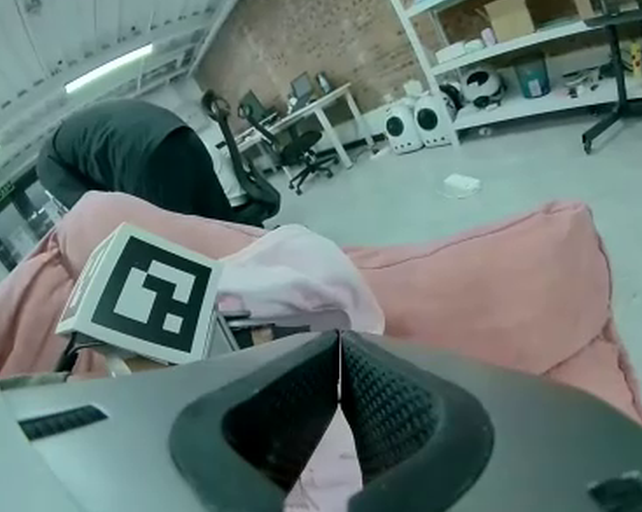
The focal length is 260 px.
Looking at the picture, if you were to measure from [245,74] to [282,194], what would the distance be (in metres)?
2.051

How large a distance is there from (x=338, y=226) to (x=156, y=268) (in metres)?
1.678

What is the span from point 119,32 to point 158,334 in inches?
157.93

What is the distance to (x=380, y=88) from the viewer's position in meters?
2.309

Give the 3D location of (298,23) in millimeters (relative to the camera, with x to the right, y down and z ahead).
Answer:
(-305, -2534, 2250)

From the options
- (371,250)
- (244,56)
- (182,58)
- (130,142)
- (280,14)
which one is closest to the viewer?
(371,250)

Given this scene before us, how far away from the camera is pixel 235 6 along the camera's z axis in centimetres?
249.3

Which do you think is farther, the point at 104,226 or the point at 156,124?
the point at 156,124

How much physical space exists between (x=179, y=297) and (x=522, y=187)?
1.405 metres

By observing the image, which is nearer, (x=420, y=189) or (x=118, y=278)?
(x=118, y=278)

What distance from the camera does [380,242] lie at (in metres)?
1.401

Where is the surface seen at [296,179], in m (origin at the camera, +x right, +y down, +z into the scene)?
(-0.291, -0.879, 2.963)

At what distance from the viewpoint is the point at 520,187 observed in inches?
40.92

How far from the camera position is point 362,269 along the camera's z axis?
0.931 feet

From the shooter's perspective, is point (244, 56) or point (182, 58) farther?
point (182, 58)

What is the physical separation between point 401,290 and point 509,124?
6.467 feet

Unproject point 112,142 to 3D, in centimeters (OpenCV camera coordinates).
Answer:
(-64.9, -32.0, 65.8)

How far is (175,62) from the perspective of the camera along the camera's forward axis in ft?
11.674

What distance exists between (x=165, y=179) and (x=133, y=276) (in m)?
0.775

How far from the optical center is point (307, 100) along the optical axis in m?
2.538

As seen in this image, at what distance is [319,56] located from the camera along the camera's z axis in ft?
8.004

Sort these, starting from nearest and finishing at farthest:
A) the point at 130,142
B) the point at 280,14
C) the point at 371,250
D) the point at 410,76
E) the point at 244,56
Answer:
the point at 371,250 → the point at 130,142 → the point at 410,76 → the point at 280,14 → the point at 244,56

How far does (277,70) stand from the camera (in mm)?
2939
